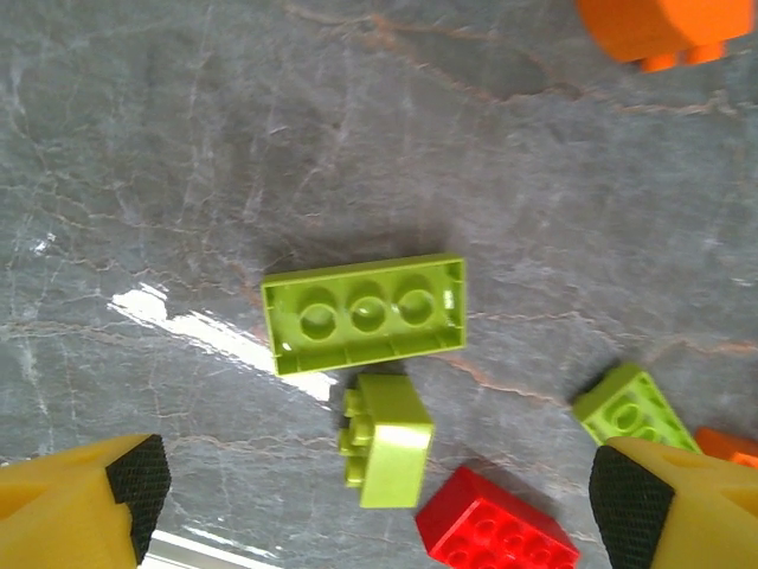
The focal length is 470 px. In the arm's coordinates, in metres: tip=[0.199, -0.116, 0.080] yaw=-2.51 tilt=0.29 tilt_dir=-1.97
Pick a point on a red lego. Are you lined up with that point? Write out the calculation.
Red lego: pixel (475, 526)
Where the gripper would land: (333, 338)
Error right in the picture ≈ 0.049 m
Error up in the picture ≈ -0.078 m
Picture right, in the arm's axes = (cos(yaw), sin(yaw)) = (cos(-2.51), sin(-2.51)) = (-0.807, -0.590)
Picture up, in the arm's axes = (-sin(yaw), cos(yaw)) = (0.590, -0.807)
Move = error right × picture right + error up × picture up = 0.049 × (-0.807, -0.590) + (-0.078) × (0.590, -0.807) = (-0.086, 0.034) m
Target = tip + move = (0.199, -0.116) + (-0.086, 0.034) = (0.113, -0.082) m
Distance to move = √((-0.086)² + 0.034²) = 0.092 m
Lined up (within 0.02 m)? 0.092 ≥ 0.02, so no
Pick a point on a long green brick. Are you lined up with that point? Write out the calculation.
Long green brick: pixel (364, 313)
Where the gripper would land: (333, 338)
Error right in the picture ≈ 0.011 m
Error up in the picture ≈ 0.007 m
Picture right, in the arm's axes = (cos(yaw), sin(yaw)) = (cos(-2.51), sin(-2.51)) = (-0.807, -0.590)
Picture up, in the arm's axes = (-sin(yaw), cos(yaw)) = (0.590, -0.807)
Move = error right × picture right + error up × picture up = 0.011 × (-0.807, -0.590) + 0.007 × (0.590, -0.807) = (-0.005, -0.012) m
Target = tip + move = (0.199, -0.116) + (-0.005, -0.012) = (0.194, -0.128) m
Distance to move = √((-0.005)² + (-0.012)²) = 0.013 m
Lined up (within 0.02 m)? 0.013 < 0.02, so yes
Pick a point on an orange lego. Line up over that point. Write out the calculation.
Orange lego: pixel (651, 32)
Where the gripper would land: (333, 338)
Error right in the picture ≈ 0.092 m
Error up in the picture ≈ 0.089 m
Picture right, in the arm's axes = (cos(yaw), sin(yaw)) = (cos(-2.51), sin(-2.51)) = (-0.807, -0.590)
Picture up, in the arm's axes = (-sin(yaw), cos(yaw)) = (0.590, -0.807)
Move = error right × picture right + error up × picture up = 0.092 × (-0.807, -0.590) + 0.089 × (0.590, -0.807) = (-0.022, -0.126) m
Target = tip + move = (0.199, -0.116) + (-0.022, -0.126) = (0.177, -0.242) m
Distance to move = √((-0.022)² + (-0.126)²) = 0.128 m
Lined up before the move (within 0.02 m)? 0.128 ≥ 0.02, so no
